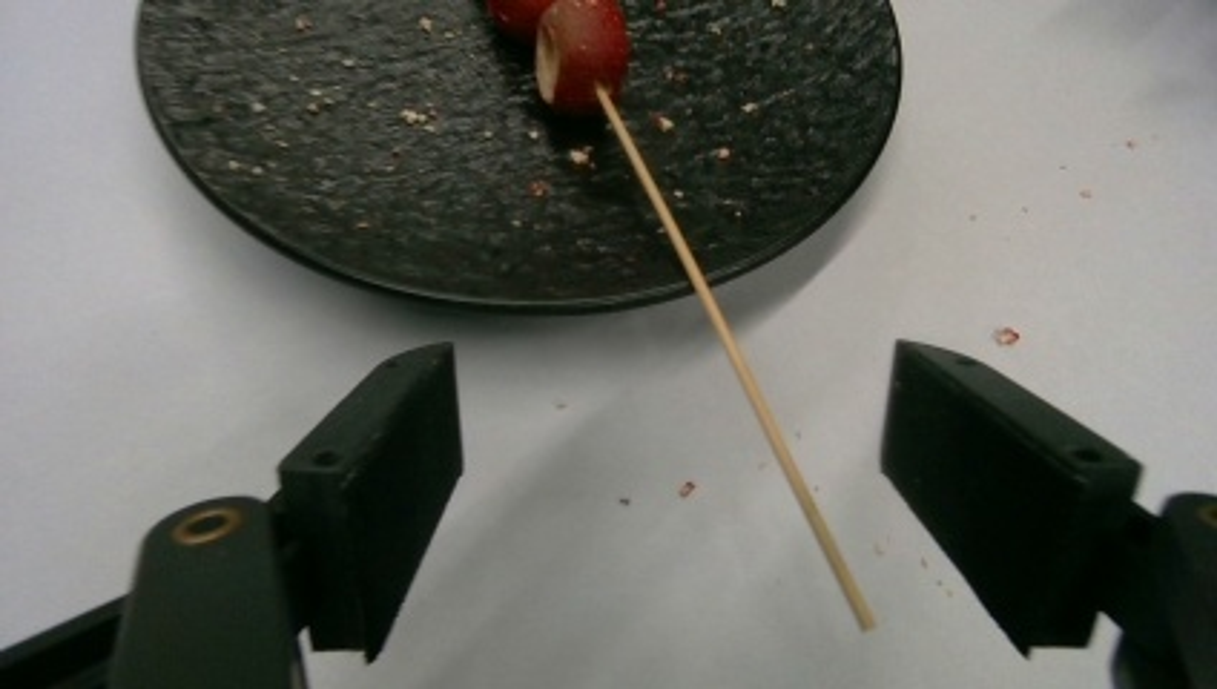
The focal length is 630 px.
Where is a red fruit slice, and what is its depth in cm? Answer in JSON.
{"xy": [581, 33], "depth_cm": 15.7}
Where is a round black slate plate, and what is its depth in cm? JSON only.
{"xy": [440, 208], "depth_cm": 15.1}
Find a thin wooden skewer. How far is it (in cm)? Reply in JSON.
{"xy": [865, 615], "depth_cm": 12.5}
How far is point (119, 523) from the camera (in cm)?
12.8
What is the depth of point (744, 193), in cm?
15.7
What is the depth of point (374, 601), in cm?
6.9
